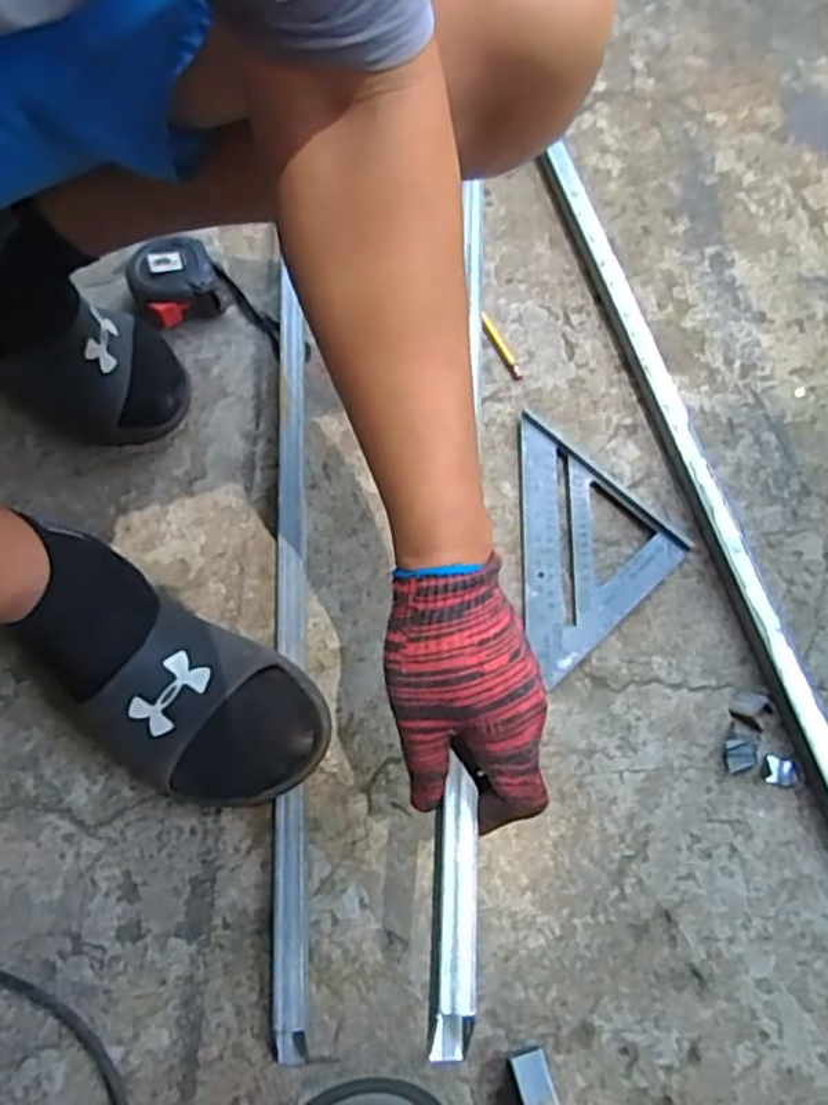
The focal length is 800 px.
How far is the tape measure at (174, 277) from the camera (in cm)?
72.9
